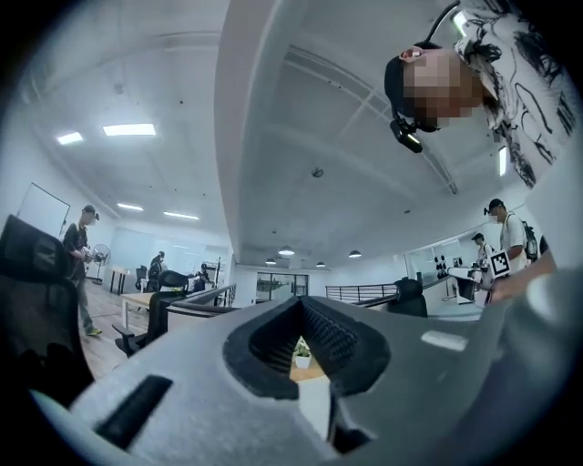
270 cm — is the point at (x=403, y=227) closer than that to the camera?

No

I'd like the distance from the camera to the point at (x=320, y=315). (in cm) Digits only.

8.4

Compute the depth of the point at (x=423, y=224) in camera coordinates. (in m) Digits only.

3.934

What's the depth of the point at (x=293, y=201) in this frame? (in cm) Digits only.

396.0

